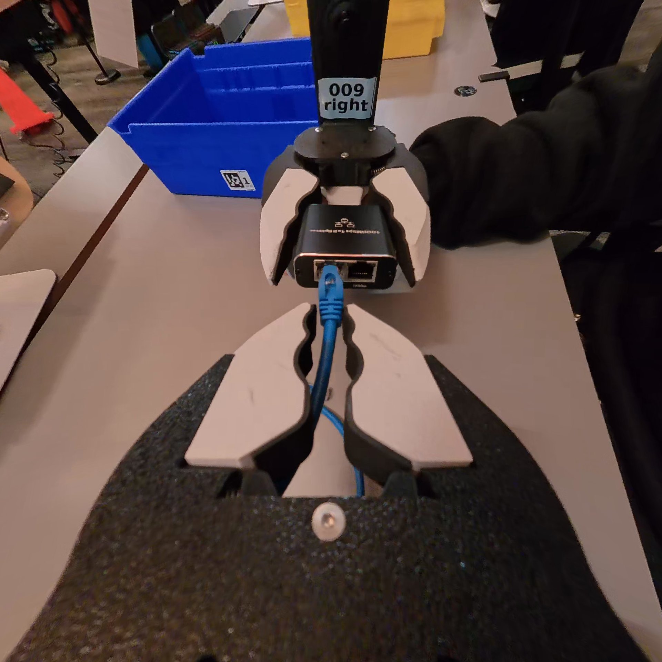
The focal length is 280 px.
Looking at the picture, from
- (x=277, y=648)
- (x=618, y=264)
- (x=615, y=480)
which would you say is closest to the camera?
(x=277, y=648)

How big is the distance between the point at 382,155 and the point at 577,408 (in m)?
0.244

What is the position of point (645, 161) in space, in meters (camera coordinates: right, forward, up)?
(0.276, 0.243, 0.148)

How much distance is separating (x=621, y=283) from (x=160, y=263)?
53.2cm

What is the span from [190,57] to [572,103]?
519 mm

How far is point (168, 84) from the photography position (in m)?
0.405

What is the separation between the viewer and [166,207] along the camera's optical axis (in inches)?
16.51

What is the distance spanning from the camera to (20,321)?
34.2cm

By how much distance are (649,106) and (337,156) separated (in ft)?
0.875

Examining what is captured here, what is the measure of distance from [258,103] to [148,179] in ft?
0.727

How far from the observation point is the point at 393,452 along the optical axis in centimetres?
6.4

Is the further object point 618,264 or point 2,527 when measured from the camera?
point 618,264

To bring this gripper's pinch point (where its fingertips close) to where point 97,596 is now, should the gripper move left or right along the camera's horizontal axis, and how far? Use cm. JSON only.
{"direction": "left", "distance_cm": 3.4}

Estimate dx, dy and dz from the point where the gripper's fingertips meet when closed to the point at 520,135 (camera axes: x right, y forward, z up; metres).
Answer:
(0.173, 0.110, 0.167)

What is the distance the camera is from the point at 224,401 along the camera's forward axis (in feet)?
0.251

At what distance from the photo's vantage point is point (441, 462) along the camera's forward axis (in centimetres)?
6.2

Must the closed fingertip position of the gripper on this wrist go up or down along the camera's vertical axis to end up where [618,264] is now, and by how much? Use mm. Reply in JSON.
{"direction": "up", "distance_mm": 63}

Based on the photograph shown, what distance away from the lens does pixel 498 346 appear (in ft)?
0.829

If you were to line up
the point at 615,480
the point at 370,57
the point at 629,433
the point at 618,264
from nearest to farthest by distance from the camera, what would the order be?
the point at 370,57, the point at 615,480, the point at 629,433, the point at 618,264

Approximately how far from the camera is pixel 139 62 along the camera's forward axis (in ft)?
8.391

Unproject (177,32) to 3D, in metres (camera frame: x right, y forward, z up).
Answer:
(-0.335, 0.604, 0.648)

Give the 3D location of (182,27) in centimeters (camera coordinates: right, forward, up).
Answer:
(-32.6, 61.1, 66.7)

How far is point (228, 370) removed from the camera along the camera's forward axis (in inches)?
3.43

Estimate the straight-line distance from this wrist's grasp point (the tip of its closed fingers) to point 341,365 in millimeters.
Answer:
129

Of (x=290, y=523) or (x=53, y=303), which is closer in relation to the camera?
(x=290, y=523)

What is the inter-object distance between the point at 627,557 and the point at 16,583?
0.437 m
